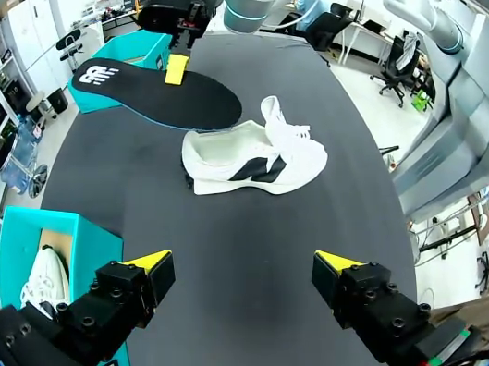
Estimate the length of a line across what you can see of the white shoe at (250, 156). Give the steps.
Real size: about 23.9 cm
Edges: (194, 182), (308, 131)
Apparent size = sqrt((308 - 194)^2 + (182 - 131)^2) = 125 px
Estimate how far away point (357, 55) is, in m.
2.830
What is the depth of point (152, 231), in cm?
32.7
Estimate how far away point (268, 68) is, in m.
0.626
